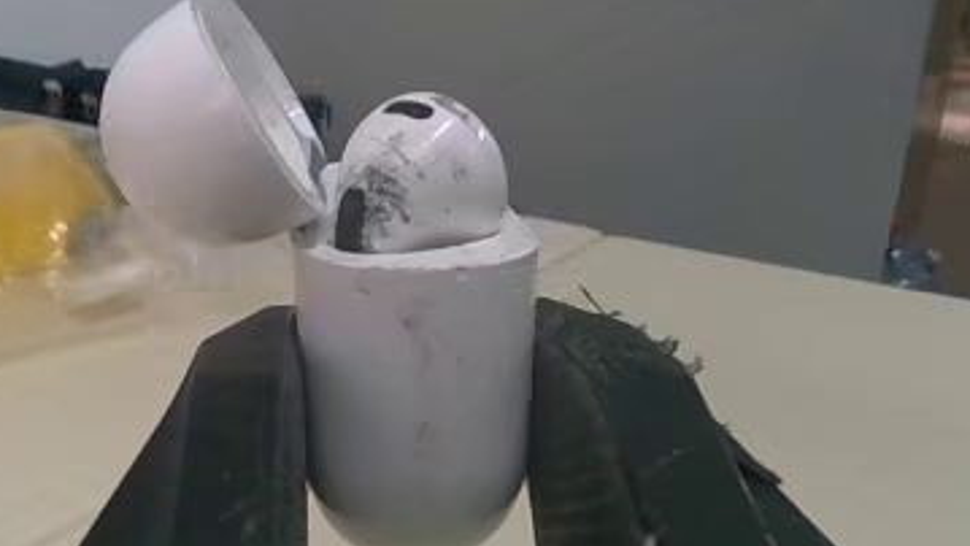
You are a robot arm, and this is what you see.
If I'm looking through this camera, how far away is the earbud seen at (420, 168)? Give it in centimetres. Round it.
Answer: 8 centimetres
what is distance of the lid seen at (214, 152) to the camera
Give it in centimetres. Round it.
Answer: 8 centimetres
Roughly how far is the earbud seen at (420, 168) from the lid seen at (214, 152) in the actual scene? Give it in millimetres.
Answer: 16 millimetres
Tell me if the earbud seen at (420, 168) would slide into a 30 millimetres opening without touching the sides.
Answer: yes
